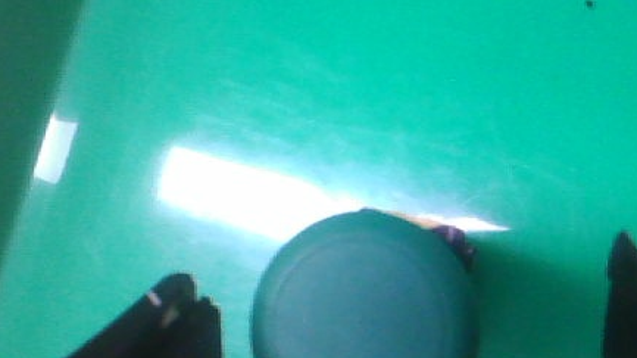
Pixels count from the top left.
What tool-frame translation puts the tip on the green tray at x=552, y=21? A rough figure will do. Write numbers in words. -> Forty-one millimetres to the right, twenty-six millimetres up and one hundred two millimetres forward
